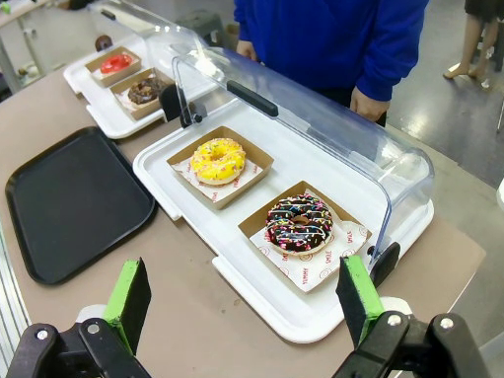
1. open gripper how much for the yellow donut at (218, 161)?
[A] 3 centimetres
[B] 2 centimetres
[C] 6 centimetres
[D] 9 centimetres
D
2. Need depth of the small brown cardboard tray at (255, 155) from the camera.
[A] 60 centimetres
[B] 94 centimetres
A
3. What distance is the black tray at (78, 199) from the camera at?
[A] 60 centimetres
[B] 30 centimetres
A
